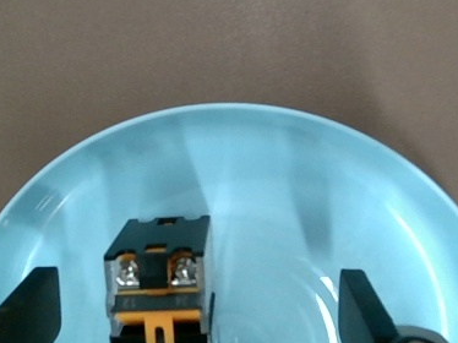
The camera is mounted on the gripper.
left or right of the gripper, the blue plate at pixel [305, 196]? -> Right.
